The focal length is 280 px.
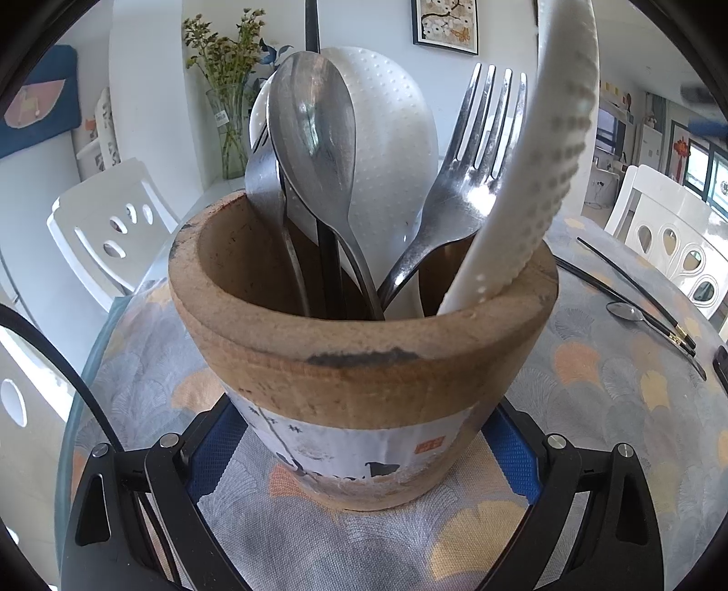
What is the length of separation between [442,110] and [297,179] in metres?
1.059

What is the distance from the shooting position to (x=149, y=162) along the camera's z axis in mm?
523

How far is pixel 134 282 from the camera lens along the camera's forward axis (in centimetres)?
38.2

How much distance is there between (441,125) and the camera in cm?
86.0

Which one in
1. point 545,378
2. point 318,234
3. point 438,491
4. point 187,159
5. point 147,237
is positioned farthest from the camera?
point 187,159

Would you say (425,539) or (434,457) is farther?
(425,539)

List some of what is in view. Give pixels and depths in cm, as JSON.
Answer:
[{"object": "spoon", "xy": [314, 137], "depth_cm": 7.4}, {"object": "wooden utensil holder", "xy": [364, 364], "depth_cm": 3.3}]

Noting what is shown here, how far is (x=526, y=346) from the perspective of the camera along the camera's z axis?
0.042 meters

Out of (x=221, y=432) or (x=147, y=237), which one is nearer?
(x=221, y=432)

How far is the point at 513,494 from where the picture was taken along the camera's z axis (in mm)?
103

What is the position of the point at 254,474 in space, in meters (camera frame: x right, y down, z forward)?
(-0.056, 0.089, 0.119)

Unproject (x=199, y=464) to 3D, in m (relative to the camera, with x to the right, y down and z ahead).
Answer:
(-0.047, 0.046, 0.061)

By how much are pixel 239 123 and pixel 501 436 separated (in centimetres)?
89.4

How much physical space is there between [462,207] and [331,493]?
102 mm

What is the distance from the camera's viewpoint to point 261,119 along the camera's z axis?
72 mm

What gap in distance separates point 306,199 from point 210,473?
8.9 cm

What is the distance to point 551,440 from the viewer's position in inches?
2.46

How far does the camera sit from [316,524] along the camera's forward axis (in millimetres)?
100
